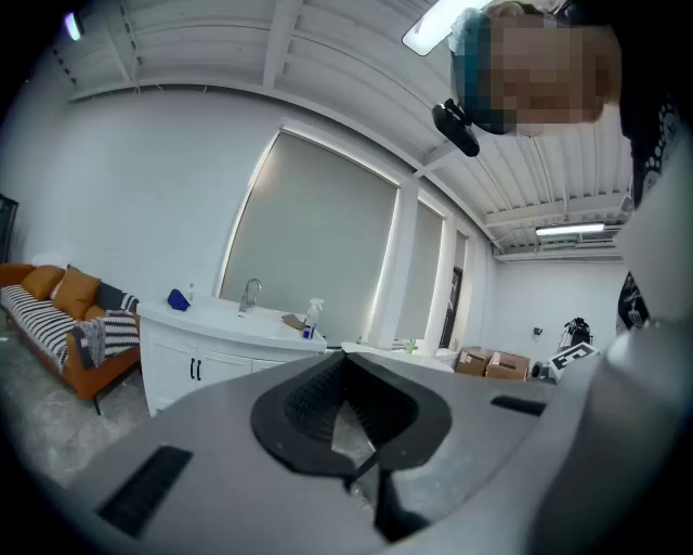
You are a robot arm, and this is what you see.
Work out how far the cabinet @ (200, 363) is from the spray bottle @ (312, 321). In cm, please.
~65.4cm

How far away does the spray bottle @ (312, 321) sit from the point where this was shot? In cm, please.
~91.2cm

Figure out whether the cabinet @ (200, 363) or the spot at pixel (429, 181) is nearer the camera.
The cabinet @ (200, 363)

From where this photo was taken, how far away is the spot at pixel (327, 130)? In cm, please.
~139.8cm

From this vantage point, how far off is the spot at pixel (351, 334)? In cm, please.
~175.7cm

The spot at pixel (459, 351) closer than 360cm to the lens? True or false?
True

